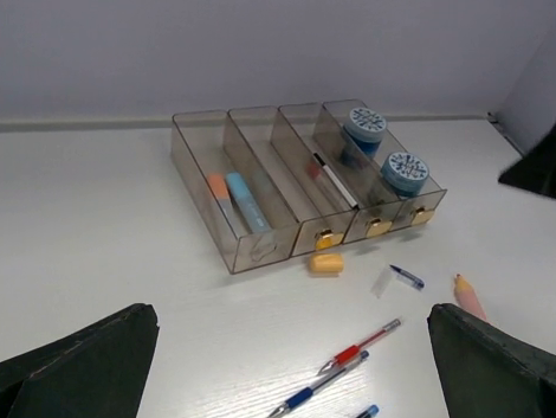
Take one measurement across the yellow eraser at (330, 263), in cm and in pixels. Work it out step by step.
Actual size ~ 4.3 cm
Edge pixels: (309, 263), (343, 263)
Size in the image = 343 - 309 = 34 px
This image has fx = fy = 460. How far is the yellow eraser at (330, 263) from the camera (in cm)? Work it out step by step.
Distance from the camera = focal length * actual size / size in the image = 460 * 4.3 / 34 = 58.2 cm
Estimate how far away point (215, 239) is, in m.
0.55
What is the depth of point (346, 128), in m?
0.68
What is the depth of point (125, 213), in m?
0.55
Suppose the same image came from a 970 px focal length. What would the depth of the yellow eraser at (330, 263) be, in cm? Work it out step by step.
Distance from the camera = focal length * actual size / size in the image = 970 * 4.3 / 34 = 122.7 cm
